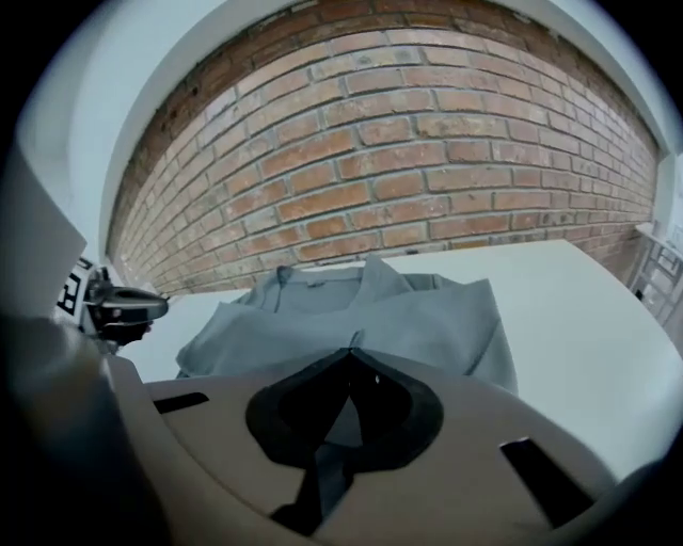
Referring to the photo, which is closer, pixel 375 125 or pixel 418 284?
pixel 418 284

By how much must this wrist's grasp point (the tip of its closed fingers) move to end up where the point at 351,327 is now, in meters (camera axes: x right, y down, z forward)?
(0.010, 0.016, 0.089)

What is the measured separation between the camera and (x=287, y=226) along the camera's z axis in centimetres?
40.2

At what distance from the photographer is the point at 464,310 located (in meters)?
0.170

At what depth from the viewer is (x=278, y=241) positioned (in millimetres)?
427

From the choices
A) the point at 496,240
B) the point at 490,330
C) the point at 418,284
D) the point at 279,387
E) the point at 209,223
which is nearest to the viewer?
the point at 279,387

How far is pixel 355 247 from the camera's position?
0.414 meters

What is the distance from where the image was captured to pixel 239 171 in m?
0.329

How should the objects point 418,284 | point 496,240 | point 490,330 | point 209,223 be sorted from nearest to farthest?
point 490,330 < point 418,284 < point 496,240 < point 209,223

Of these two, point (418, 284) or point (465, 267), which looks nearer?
point (418, 284)

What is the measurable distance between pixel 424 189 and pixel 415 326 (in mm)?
305

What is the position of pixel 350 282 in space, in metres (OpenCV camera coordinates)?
(0.002, 0.018, 0.311)

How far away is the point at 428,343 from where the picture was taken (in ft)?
0.493

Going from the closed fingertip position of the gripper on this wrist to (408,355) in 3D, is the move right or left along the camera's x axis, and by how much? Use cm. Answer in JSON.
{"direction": "right", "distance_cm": 6.7}

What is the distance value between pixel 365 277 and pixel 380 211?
0.585 ft

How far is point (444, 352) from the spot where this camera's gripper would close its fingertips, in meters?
0.109

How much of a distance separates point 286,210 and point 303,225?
58mm

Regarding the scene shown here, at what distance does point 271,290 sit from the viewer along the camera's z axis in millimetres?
348

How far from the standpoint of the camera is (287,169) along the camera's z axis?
1.064 ft

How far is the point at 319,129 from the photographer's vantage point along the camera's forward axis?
0.901 feet

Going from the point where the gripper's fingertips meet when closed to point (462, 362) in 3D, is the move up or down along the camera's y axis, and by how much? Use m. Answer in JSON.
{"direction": "down", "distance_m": 0.032}

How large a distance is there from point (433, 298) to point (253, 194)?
18.22 inches

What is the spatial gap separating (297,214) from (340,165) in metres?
0.159

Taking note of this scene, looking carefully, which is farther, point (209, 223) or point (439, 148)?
point (209, 223)

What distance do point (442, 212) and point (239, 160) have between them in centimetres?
52.2

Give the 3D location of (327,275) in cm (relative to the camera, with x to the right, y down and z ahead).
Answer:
(-4.9, 0.7, 34.9)

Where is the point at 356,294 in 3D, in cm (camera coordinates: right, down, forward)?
(1.3, 3.7, 26.7)
